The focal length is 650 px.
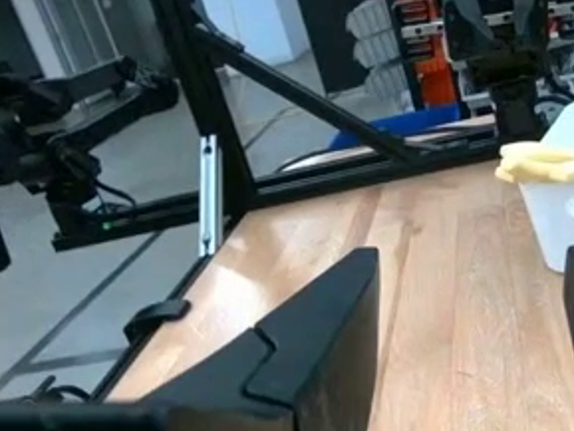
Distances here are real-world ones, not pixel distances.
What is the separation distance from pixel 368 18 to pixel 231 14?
8.859ft

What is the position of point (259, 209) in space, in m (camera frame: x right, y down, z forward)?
(-0.031, -0.008, 0.824)

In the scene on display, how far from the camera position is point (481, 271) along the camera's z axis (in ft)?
1.677

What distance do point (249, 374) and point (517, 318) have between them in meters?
0.412

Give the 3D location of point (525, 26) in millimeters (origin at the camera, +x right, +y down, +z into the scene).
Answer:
(205, -163, 522)

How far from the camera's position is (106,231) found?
2.975 feet

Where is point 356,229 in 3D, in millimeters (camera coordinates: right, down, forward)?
(73, 14, 670)

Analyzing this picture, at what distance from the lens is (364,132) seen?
0.754m

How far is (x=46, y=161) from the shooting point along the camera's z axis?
33.94 inches

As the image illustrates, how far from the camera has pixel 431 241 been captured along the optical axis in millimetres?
589

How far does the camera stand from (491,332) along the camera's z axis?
17.24 inches

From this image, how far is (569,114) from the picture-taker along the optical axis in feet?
1.803

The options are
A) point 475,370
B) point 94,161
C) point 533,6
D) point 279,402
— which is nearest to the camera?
point 279,402

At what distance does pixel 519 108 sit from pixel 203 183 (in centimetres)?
37.6

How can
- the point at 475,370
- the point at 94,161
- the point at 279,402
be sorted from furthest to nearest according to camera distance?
the point at 94,161 > the point at 475,370 > the point at 279,402

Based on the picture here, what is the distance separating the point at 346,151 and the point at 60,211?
1.245ft

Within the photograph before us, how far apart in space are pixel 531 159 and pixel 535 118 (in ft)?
0.860

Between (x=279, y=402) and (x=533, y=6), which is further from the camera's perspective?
(x=533, y=6)

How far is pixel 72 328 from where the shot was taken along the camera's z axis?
2.740 metres

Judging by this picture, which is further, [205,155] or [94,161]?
[94,161]

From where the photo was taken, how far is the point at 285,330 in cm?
7.6

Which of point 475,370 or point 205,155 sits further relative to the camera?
point 205,155
